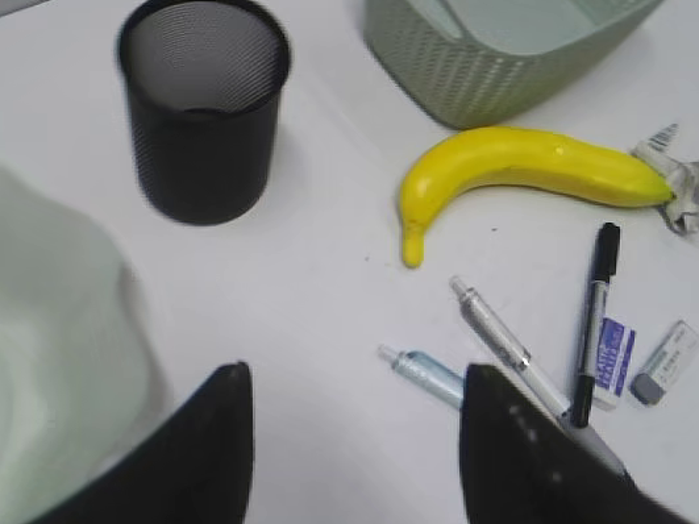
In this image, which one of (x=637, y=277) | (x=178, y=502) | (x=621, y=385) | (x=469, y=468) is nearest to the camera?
(x=178, y=502)

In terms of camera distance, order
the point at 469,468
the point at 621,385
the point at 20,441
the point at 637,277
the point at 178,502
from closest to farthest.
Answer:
1. the point at 178,502
2. the point at 469,468
3. the point at 20,441
4. the point at 621,385
5. the point at 637,277

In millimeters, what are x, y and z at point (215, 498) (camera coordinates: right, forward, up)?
(-19, 94, -34)

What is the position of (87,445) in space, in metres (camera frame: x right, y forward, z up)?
(-0.111, 0.278, -0.077)

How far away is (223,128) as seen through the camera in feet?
0.98

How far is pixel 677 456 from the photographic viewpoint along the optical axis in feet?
1.21

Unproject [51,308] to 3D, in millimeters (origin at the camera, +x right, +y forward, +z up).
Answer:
(-147, 321, -23)

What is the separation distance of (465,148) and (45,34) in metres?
0.28

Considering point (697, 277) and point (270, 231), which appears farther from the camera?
point (697, 277)

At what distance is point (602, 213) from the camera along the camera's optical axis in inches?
17.03

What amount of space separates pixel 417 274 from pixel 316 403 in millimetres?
99

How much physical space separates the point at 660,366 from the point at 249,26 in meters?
0.30

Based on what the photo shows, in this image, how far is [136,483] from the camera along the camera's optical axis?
7.9 cm

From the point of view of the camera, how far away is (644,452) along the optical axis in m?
0.37

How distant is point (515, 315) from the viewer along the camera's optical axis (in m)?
0.39

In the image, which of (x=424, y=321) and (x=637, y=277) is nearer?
(x=424, y=321)

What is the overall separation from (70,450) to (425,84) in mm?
294

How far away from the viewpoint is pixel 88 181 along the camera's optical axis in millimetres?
374

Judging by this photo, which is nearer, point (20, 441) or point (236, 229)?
point (20, 441)

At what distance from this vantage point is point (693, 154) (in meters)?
0.47

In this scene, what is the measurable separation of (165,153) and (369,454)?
18.4 cm

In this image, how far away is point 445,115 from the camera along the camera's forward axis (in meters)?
0.43

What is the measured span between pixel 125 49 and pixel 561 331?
28.4cm
